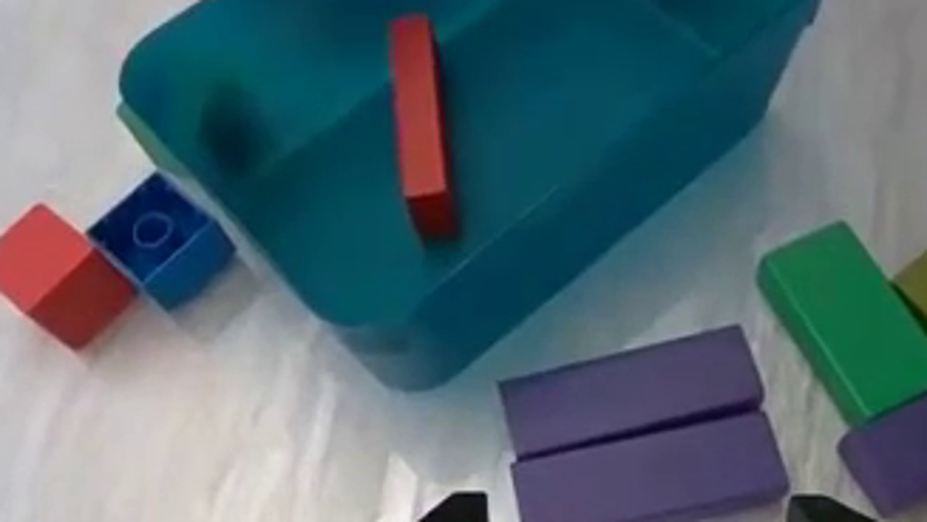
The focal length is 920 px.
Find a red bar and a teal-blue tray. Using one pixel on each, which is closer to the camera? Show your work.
Red bar: at (420, 120), depth ≈ 30.0 cm
Teal-blue tray: at (619, 15), depth ≈ 34.2 cm
Compare the depths: 30.0 < 34.2
Closer to the camera: red bar
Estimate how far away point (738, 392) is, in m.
0.27
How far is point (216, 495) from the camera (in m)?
0.28
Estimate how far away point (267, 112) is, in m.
0.32
